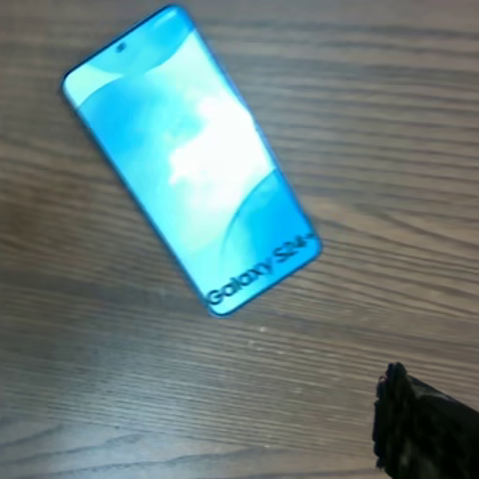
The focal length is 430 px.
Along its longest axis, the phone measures 6.2 inches.
